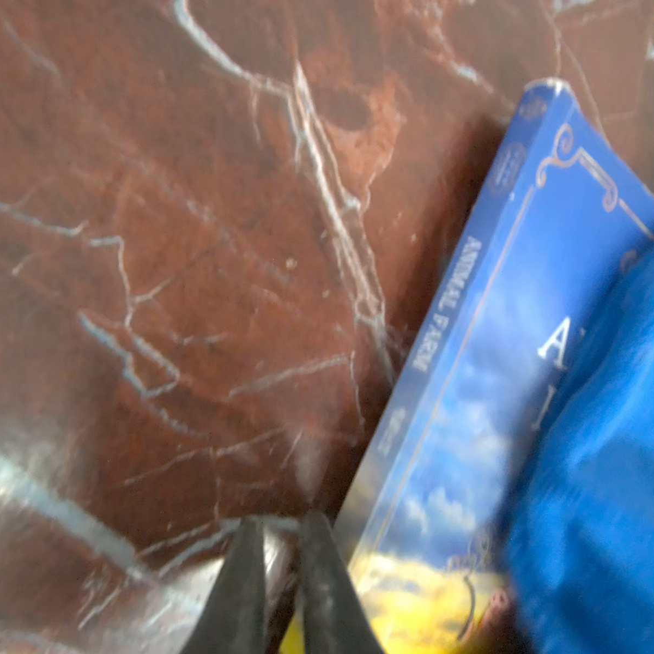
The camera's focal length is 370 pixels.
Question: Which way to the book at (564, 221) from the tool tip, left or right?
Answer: right

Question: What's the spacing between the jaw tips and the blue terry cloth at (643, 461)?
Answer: 0.127 metres

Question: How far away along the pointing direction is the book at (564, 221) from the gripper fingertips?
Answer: 0.044 metres

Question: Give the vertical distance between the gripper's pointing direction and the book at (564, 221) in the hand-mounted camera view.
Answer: up by 0.065 metres

